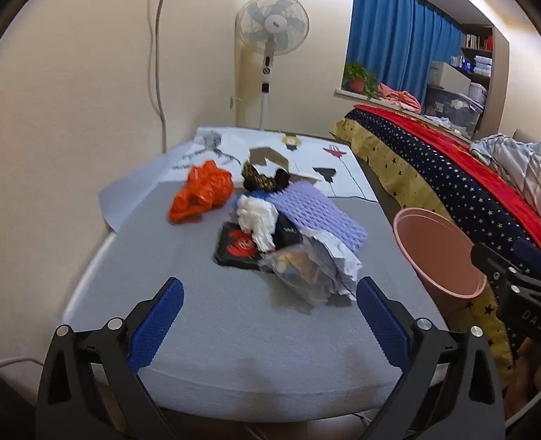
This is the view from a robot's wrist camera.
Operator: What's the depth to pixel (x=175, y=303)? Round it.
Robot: 10cm.
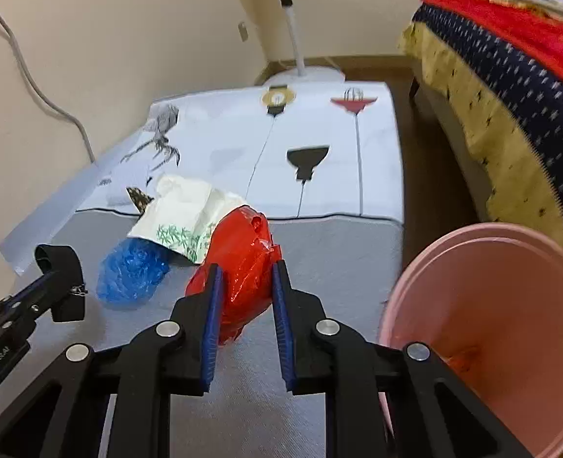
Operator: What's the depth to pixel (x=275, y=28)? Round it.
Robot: 128cm.
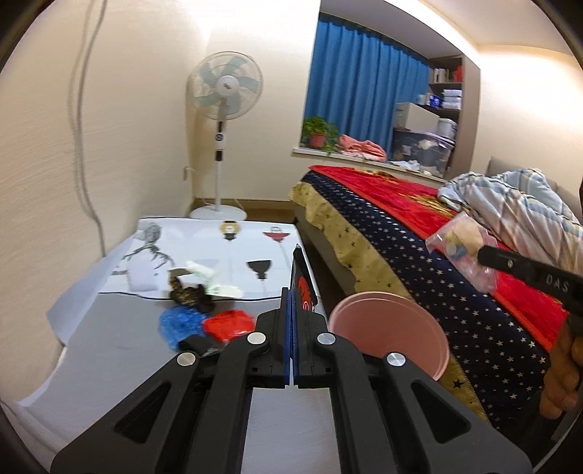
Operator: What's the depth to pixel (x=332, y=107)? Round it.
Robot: 209cm.
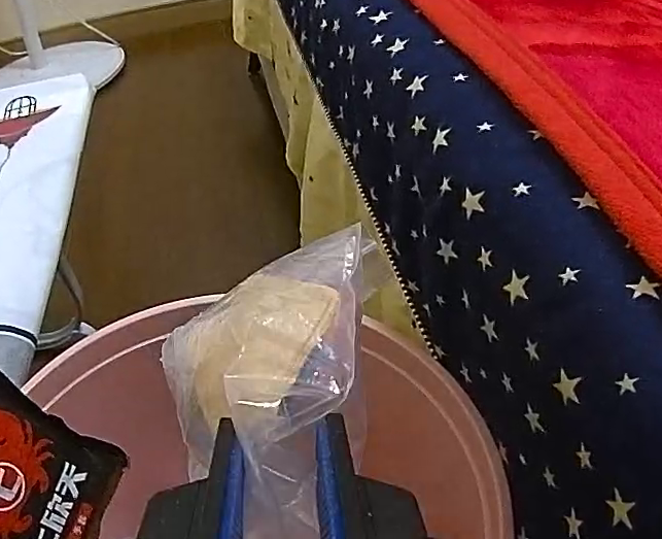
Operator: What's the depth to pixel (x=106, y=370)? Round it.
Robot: 32cm.
